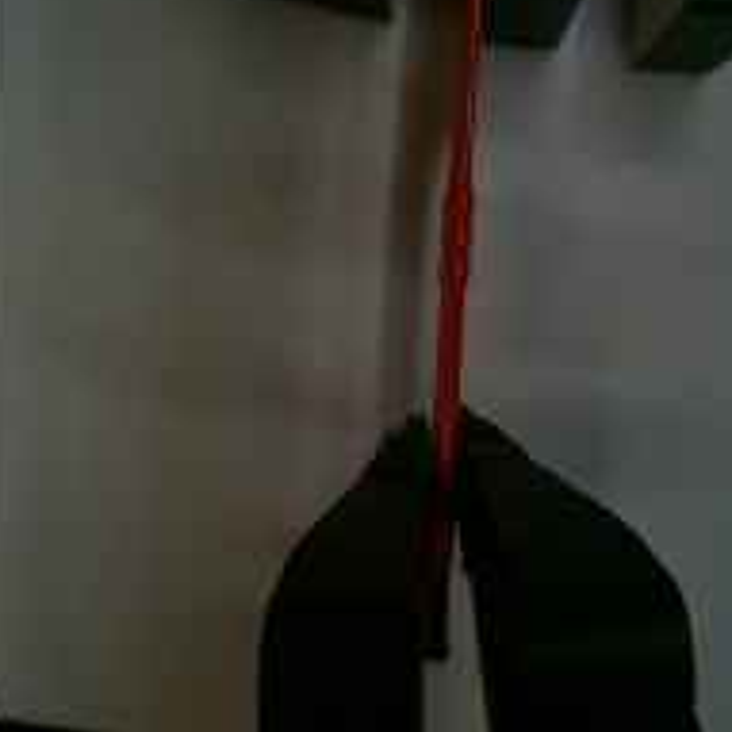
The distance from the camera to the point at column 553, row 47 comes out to 15.3 cm.
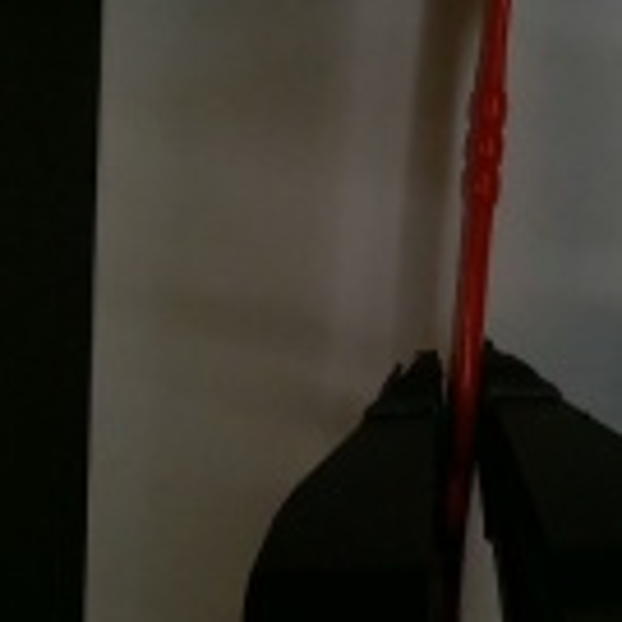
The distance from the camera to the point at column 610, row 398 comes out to 15.3 cm.
